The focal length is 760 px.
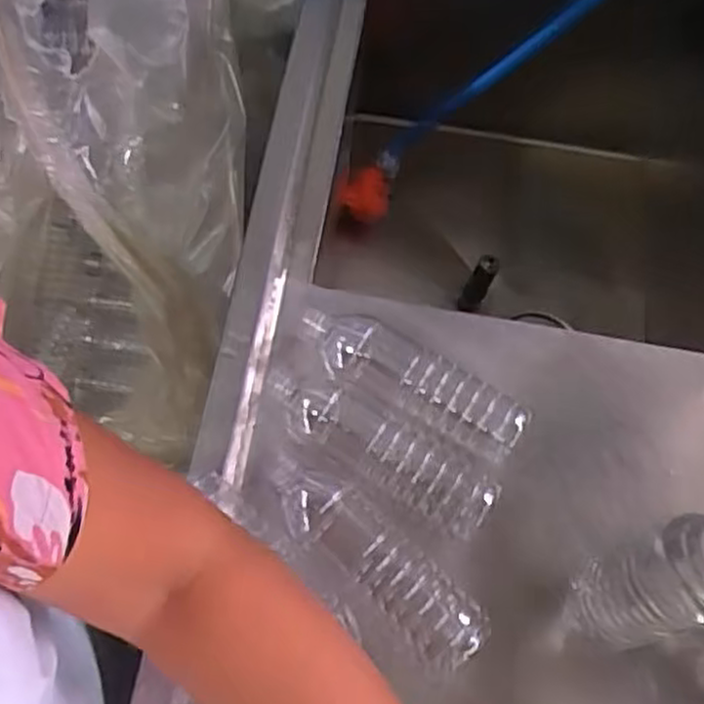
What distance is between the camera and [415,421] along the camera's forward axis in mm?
549

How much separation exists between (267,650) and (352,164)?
0.887 m

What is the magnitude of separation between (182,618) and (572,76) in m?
0.923

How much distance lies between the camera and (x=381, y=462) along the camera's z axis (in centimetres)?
52.5

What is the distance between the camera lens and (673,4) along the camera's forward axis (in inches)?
37.54

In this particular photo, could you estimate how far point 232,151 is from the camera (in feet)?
2.875

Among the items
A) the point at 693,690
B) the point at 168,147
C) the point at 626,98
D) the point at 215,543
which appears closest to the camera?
the point at 215,543

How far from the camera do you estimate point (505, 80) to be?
1.063 meters

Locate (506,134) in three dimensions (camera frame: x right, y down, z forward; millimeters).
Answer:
(225, -321, 1162)

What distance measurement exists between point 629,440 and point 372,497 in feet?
0.643

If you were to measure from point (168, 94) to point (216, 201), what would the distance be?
0.127 meters

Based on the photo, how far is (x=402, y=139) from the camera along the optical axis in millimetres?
1146

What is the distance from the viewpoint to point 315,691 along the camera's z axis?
35.4cm

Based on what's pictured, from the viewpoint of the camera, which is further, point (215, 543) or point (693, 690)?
point (693, 690)

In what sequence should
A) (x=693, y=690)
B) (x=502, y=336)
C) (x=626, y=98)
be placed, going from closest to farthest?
(x=693, y=690) < (x=502, y=336) < (x=626, y=98)

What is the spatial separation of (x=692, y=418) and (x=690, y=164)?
48.9cm

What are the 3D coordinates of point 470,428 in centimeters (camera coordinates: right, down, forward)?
(8.1, 5.3, 53.8)

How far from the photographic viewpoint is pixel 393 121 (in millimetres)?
1172

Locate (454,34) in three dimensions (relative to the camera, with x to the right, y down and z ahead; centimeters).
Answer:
(13.4, -42.2, 104.6)

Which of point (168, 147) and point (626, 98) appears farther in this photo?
point (626, 98)

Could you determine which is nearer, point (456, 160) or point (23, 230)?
point (23, 230)

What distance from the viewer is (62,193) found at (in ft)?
2.515

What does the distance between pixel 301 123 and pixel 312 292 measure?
2.631 ft
